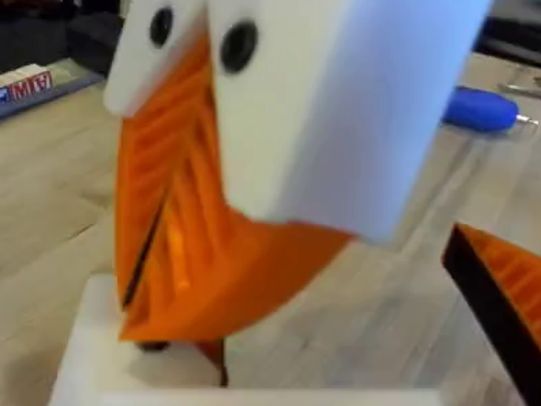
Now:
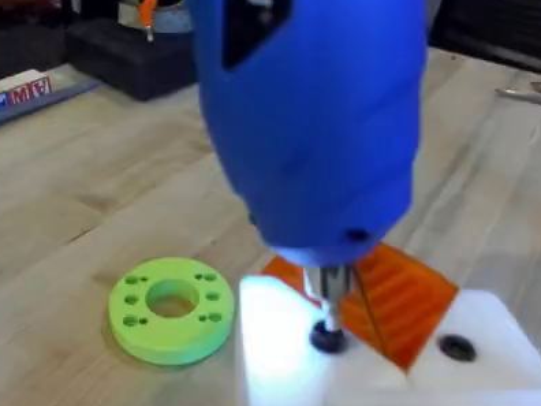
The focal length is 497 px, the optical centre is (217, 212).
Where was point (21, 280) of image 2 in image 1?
[22, 276]
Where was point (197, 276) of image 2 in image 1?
hidden
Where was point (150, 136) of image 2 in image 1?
hidden
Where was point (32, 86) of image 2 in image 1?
[33, 81]
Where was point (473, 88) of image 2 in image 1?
[476, 83]
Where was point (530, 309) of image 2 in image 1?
hidden
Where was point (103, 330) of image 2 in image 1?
hidden
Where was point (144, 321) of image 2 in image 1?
hidden
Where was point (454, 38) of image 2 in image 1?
hidden
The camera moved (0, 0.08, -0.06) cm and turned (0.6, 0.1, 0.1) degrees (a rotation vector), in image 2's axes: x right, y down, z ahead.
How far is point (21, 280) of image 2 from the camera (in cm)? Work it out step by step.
Match in image 1: (22, 276)
Lens distortion: small
Without the rotation = (22, 276) rotated by (-0.6, -0.1, -0.1) degrees = (21, 282)
Disparity in y = 282 - 280 = 2 px, too small to triangulate
Estimated depth: about 38.5 cm
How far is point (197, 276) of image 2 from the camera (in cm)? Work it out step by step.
Match in image 1: hidden, so can't triangulate
Estimated depth: about 37.3 cm
